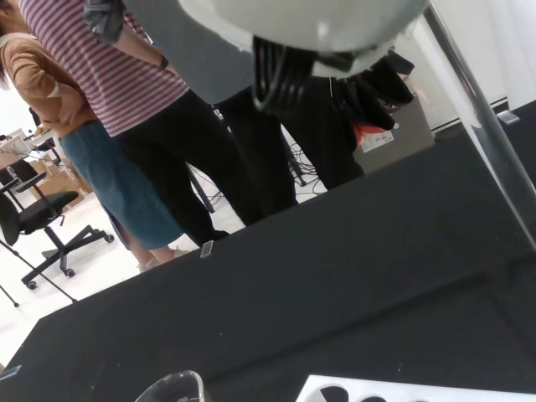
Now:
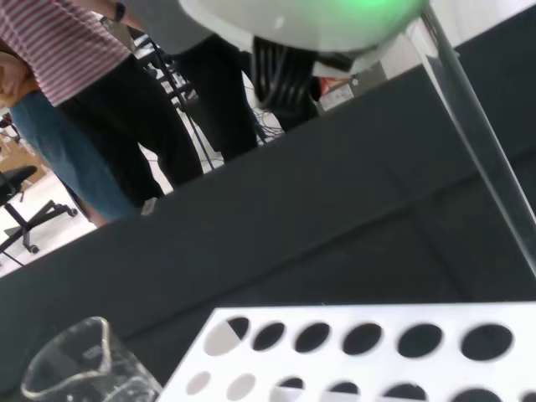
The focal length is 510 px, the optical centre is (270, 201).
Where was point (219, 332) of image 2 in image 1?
[313, 398]
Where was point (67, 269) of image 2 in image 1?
[128, 306]
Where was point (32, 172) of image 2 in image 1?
[73, 198]
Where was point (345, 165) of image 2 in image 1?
[409, 224]
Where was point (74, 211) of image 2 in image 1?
[111, 237]
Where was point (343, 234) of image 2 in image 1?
[414, 298]
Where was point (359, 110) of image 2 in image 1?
[419, 168]
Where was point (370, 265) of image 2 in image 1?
[445, 333]
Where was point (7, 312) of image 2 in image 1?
[70, 346]
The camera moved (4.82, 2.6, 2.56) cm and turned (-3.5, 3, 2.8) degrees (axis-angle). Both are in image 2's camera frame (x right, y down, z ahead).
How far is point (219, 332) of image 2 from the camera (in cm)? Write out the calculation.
Same point in image 1: (313, 398)
Lens distortion: small
With the camera's turn undone = (313, 398) rotated by (3.5, -3, -2.8) degrees = (294, 361)
Shift in x = 294 − 219 = 75 px
Pixels from centre = 294 − 270 = 24 px
Depth = (focal length × move right − pixels from centre × move ahead) / shift = (510 × 4.82 − 24 × 2.56) / 75 = (2458.2 − 61.44) / 75 = 2396.76 / 75 = 32.0 cm
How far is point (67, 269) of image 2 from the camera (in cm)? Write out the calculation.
Same point in image 1: (128, 306)
Lens distortion: small
With the camera's turn undone = (128, 306) rotated by (3.5, -3, -2.8) degrees = (105, 283)
Shift in x = 105 − 67 = 38 px
Pixels from centre = 105 − 270 = -165 px
Depth = (focal length × move right − pixels from centre × move ahead) / shift = (510 × 4.82 − (-165) × 2.56) / 38 = (2458.2 − (-422.4)) / 38 = 2880.6 / 38 = 75.8 cm
